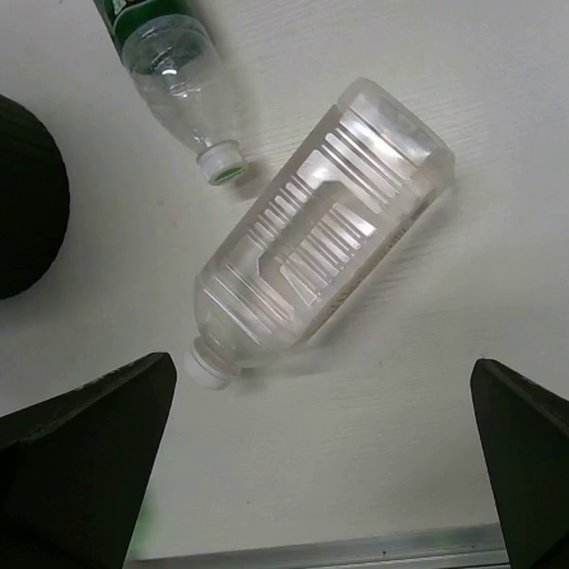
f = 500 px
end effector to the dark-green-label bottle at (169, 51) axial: 28.2 cm.
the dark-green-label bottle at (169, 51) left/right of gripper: Left.
